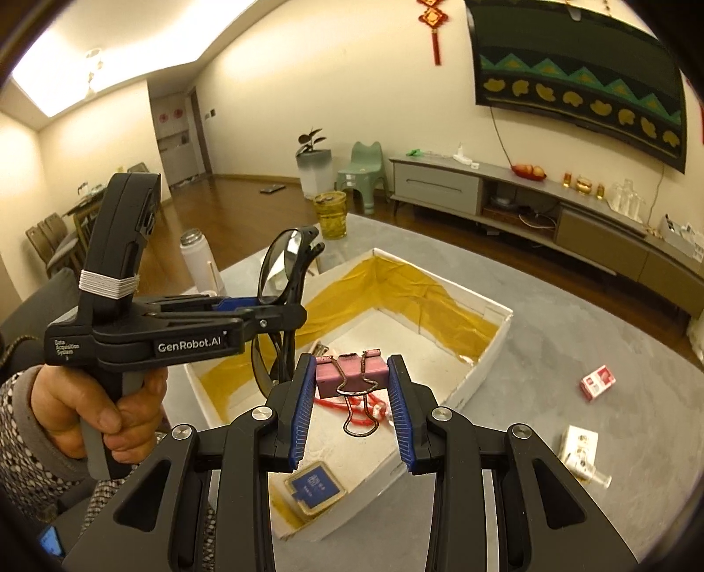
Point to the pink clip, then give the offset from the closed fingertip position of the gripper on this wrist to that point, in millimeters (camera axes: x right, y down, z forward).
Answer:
[350,376], offset (-1, -2, -23)

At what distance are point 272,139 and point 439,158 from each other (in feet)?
6.633

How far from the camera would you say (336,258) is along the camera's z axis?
23.56 inches

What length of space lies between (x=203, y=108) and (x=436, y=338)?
5.045 meters

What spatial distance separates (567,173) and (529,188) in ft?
1.293

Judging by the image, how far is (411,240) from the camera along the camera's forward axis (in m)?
0.636

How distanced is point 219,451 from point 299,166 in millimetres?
2390

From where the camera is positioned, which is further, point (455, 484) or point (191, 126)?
point (191, 126)

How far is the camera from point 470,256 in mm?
556

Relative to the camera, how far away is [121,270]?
0.094 meters

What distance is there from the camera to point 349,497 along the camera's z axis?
0.138 m

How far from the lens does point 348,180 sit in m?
1.803

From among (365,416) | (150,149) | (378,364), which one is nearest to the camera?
(378,364)

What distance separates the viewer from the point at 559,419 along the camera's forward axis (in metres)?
0.240

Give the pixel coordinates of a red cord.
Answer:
(374, 402)

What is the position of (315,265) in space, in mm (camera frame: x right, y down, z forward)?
(-66, -50, 525)

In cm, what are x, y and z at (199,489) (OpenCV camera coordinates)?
(-4.1, 5.5, 5.1)

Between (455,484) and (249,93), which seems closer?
(455,484)

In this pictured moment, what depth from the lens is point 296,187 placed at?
266.6 centimetres
